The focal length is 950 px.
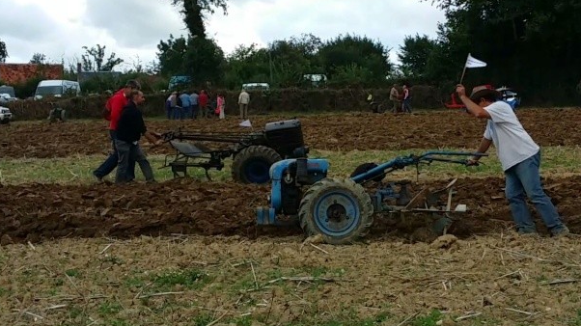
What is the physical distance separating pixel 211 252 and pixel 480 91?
10.5ft

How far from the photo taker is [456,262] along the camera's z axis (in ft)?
26.7

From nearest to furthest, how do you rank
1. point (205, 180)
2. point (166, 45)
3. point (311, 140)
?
point (205, 180) → point (311, 140) → point (166, 45)

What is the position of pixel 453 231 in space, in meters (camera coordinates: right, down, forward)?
(1.67, 0.71, 9.72)

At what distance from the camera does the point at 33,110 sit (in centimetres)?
4804

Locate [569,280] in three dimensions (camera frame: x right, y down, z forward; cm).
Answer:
(217, 91, 728)

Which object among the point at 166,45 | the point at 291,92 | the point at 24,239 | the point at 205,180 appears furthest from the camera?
the point at 166,45

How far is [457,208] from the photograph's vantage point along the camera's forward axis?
9.21 m

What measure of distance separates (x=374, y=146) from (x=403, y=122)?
8957 mm

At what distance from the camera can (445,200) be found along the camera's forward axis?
37.6ft

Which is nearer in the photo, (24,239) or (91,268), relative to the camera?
(91,268)

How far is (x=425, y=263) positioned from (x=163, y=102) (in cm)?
4096

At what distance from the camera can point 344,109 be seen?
158ft

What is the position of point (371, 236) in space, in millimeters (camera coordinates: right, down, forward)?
(823, 754, 9704)

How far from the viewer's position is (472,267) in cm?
789

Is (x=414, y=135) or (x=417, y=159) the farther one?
(x=414, y=135)

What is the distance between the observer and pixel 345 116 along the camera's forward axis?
37403mm

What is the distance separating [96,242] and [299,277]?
312cm

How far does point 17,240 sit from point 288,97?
126 ft

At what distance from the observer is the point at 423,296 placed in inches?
276

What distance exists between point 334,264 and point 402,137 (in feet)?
49.9

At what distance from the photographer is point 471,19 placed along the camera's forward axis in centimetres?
5087

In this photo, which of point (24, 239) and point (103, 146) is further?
point (103, 146)
